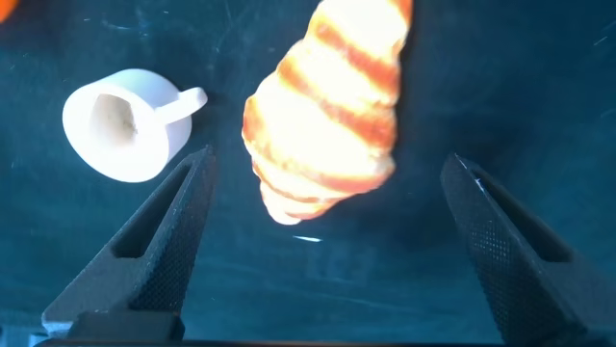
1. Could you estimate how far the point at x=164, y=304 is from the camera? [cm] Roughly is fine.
9 centimetres
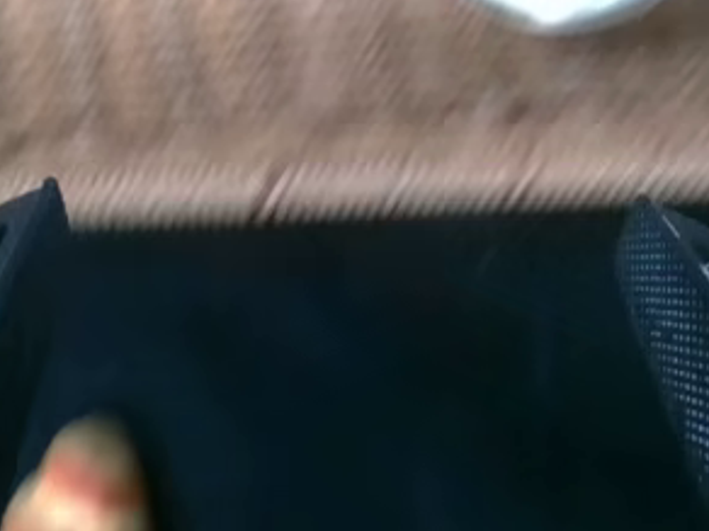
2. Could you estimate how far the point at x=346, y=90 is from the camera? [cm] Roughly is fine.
23 centimetres
